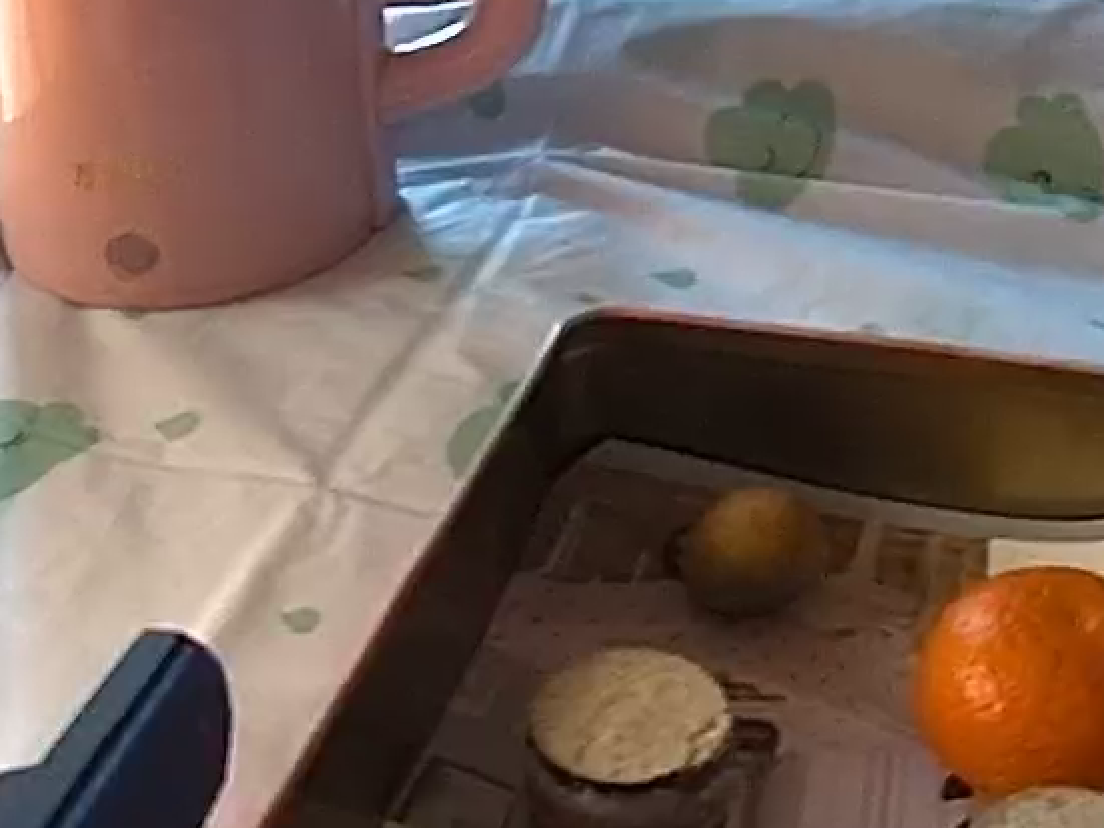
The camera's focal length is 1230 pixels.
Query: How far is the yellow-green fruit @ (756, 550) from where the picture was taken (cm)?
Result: I'd estimate 23.8 cm.
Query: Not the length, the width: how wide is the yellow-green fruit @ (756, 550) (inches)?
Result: 1.2 in or so.
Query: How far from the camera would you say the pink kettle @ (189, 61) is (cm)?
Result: It's about 33.4 cm away.
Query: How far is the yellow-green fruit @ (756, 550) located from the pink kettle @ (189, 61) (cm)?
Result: Somewhere around 22.1 cm.
